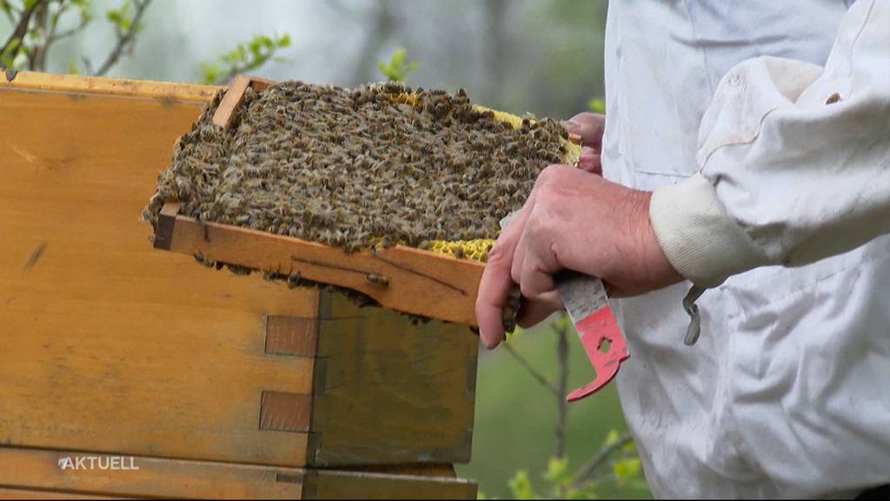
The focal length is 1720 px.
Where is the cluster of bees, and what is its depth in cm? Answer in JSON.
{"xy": [361, 167], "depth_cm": 157.3}
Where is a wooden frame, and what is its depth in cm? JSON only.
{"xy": [328, 262], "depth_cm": 144.7}
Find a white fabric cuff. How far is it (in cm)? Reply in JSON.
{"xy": [700, 233], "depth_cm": 132.6}
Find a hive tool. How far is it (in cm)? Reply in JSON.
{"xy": [591, 324], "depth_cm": 135.8}
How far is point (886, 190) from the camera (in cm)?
130.3
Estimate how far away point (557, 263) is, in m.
1.371
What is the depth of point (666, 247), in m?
1.340
